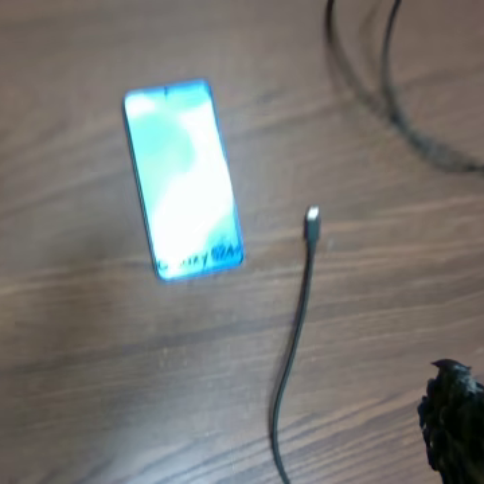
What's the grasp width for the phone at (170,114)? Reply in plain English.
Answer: In reality, the phone at (170,114) is 75mm wide.
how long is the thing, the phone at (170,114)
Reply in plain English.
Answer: The length of the phone at (170,114) is about 158mm.
